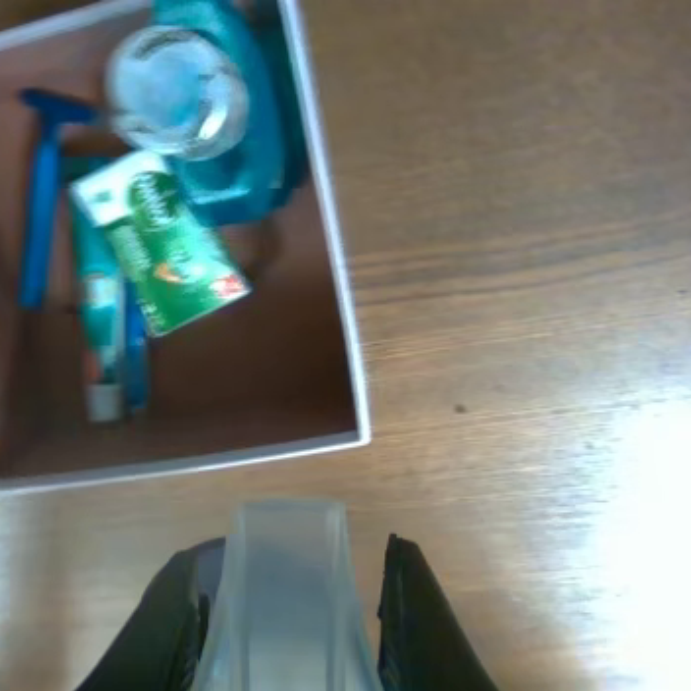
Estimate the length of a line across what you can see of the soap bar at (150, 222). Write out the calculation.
Physical size ≈ 8.6 cm
Opposite edges: (116, 161), (203, 315)
Apparent size = √((203 − 116)² + (315 − 161)²) = 177 px
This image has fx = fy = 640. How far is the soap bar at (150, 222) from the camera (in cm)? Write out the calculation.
Depth = focal length × physical size / apparent size = 640 × 8.6 / 177 = 31.1 cm
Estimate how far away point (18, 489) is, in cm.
30.1
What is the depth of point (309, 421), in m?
0.317
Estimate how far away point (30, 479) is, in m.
0.308
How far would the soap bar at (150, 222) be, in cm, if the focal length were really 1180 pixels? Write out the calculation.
Depth = focal length × physical size / apparent size = 1180 × 8.6 / 177 = 57.3 cm
